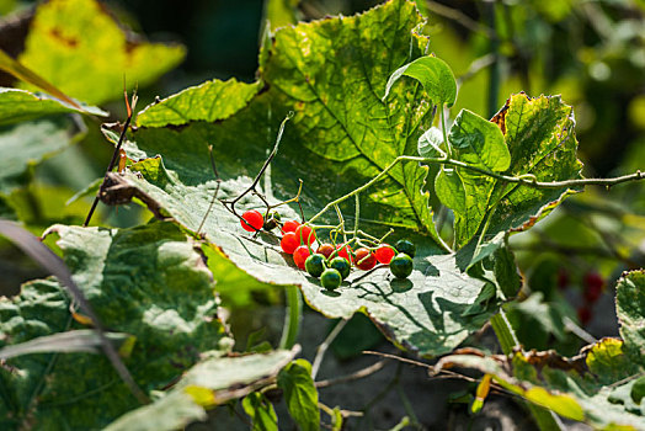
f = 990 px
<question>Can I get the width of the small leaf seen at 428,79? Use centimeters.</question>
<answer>about 1.9 cm</answer>
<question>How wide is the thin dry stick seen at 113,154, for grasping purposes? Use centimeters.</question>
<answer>about 0.2 cm</answer>
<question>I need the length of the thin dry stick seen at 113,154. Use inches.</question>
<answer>about 2.4 in</answer>
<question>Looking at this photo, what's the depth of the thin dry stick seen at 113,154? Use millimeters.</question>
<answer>about 419 mm</answer>
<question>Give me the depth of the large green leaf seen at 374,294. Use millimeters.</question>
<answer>about 413 mm</answer>
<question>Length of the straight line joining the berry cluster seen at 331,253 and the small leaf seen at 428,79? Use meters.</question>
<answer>about 0.086 m</answer>
